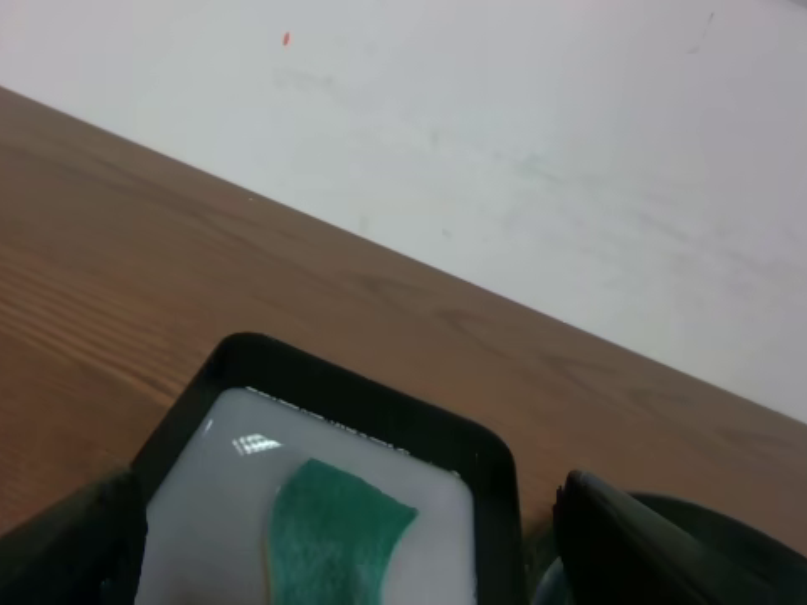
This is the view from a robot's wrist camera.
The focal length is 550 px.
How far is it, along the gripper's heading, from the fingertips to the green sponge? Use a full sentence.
Projected onto the approach axis, the distance from the fingertips to the green sponge comes to 110 millimetres.
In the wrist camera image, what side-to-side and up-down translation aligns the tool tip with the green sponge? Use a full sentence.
Centering the claw on the green sponge means moving it 6 millimetres left and 129 millimetres down.
